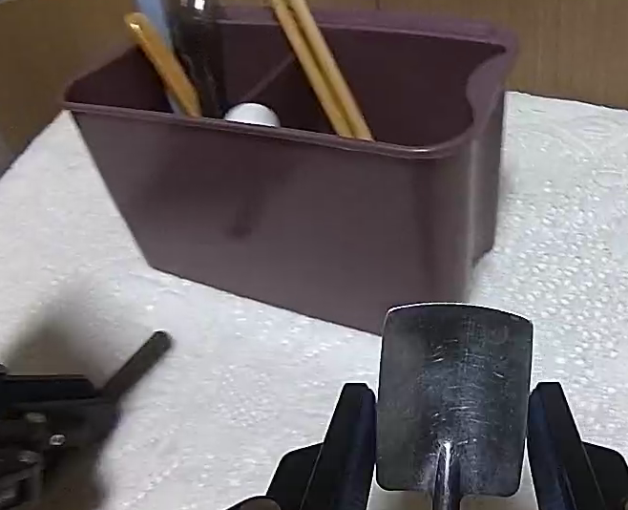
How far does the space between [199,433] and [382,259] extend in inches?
4.19

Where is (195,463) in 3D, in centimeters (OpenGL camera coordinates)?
(-5.1, -8.4, -22.7)

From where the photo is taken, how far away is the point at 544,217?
0.279 metres

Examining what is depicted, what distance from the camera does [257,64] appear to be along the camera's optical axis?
0.268 metres

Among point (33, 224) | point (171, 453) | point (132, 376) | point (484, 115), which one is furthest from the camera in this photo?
point (33, 224)

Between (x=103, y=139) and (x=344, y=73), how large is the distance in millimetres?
109

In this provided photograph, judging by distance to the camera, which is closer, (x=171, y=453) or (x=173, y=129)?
(x=173, y=129)

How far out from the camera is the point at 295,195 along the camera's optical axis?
20.7 cm

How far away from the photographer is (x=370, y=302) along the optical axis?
0.235 meters

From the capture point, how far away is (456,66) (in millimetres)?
221

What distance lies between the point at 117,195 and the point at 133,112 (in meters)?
0.063

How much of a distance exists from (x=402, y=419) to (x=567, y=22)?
29.9 centimetres

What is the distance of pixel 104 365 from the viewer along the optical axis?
272mm

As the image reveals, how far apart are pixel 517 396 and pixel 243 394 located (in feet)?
0.505

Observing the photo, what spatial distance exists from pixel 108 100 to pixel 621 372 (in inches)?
10.28

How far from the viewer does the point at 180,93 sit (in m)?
0.277

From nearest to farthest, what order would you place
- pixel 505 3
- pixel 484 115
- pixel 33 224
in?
pixel 484 115 → pixel 505 3 → pixel 33 224

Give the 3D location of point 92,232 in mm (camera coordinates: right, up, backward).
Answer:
(-138, 13, -344)

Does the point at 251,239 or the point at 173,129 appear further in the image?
the point at 251,239

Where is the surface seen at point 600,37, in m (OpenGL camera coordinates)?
(0.171, 0.136, -0.312)

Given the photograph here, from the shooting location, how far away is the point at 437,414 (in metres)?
0.111

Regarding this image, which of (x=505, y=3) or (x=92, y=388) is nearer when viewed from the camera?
(x=92, y=388)

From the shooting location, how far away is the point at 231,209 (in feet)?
0.759
